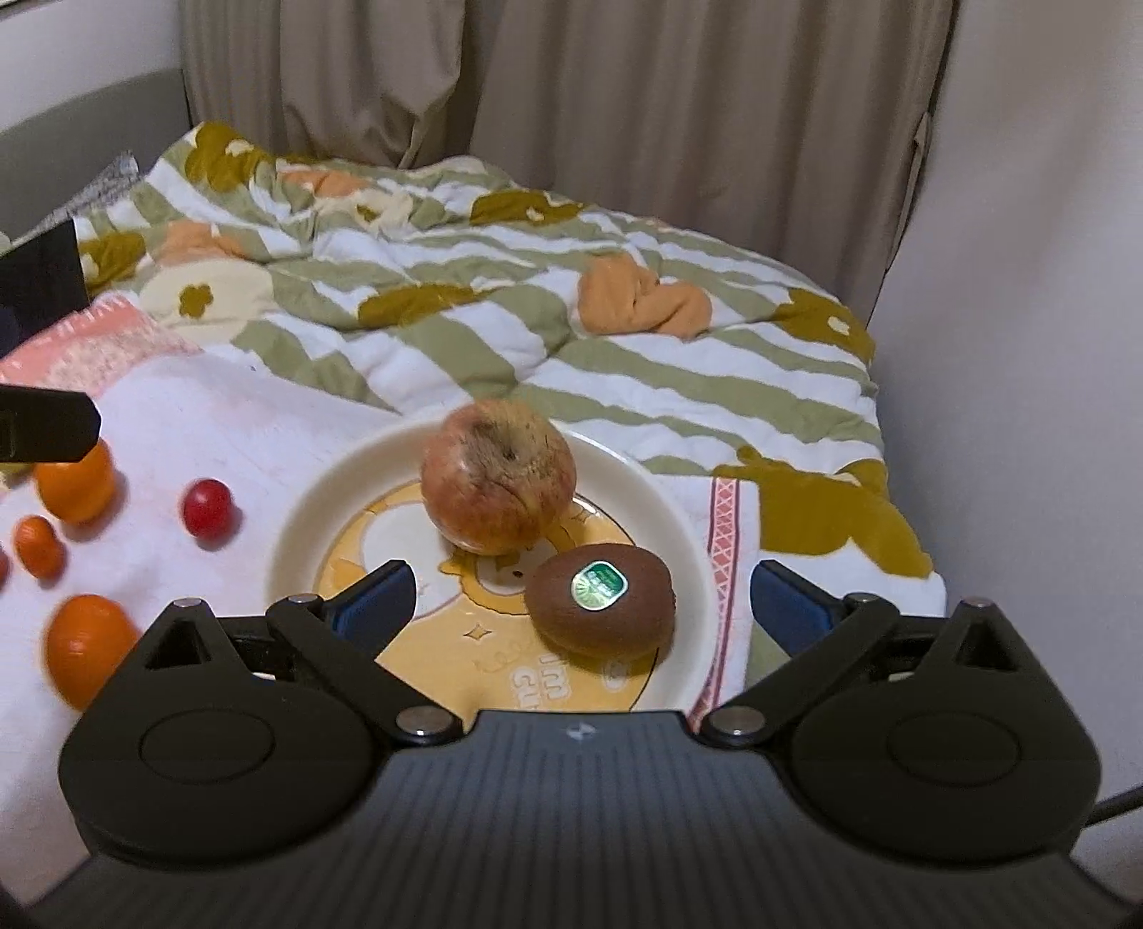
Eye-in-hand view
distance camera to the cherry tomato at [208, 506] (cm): 23
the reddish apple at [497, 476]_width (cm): 7
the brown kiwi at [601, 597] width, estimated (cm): 6
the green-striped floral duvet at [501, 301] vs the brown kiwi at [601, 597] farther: green-striped floral duvet
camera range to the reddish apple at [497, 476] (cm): 22
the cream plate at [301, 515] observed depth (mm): 224
